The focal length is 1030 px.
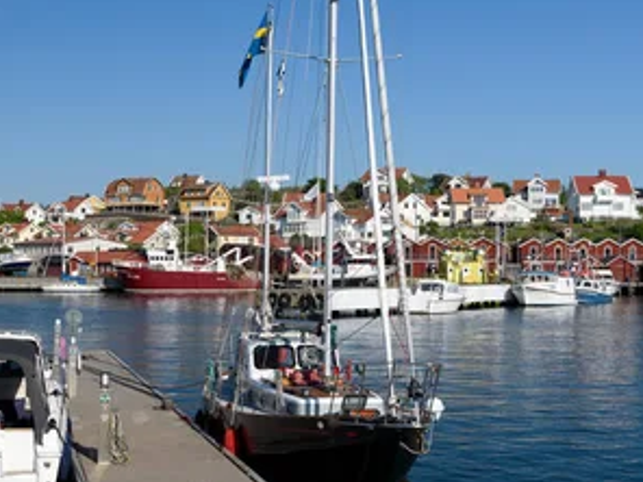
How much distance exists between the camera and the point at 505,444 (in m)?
26.5

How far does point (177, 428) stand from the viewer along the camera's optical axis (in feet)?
71.5

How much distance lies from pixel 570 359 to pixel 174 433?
31.0m

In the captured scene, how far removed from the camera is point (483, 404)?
33.3 m

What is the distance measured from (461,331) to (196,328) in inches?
673

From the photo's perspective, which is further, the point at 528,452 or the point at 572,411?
the point at 572,411

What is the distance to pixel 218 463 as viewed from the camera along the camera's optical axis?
18.3m

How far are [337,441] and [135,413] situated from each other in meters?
6.86

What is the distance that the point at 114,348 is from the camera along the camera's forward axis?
5163 cm

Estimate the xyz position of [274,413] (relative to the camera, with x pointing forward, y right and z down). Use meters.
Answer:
(19.82, -0.91, 3.34)

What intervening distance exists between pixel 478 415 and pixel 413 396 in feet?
42.4

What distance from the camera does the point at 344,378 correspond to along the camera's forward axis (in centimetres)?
2125

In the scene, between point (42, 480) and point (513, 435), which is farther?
point (513, 435)

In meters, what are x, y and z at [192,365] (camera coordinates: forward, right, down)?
(43.86, -5.58, 5.39)

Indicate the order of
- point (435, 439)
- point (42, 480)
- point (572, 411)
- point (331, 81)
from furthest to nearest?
point (572, 411), point (435, 439), point (331, 81), point (42, 480)

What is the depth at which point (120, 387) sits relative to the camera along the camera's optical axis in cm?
2814

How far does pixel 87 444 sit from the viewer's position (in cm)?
2025

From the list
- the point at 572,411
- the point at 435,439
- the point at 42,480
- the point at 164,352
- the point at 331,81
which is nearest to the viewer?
the point at 42,480

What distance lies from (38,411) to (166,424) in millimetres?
6452

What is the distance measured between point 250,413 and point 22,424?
15.5 ft

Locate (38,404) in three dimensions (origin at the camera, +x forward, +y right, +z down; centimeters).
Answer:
(1622, -457, 265)

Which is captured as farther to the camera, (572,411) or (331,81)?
(572,411)

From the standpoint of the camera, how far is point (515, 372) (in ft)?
141
